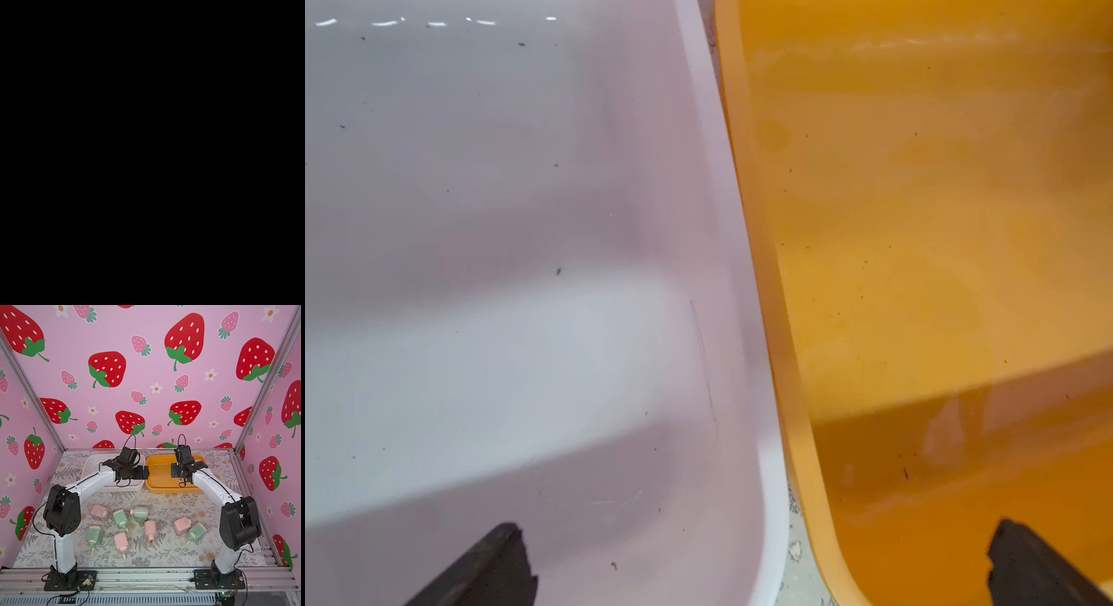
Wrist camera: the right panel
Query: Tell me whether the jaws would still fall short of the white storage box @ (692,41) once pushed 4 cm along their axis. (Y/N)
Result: Y
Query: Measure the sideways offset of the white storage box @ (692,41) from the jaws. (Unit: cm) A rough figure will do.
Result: Maybe 2 cm left.
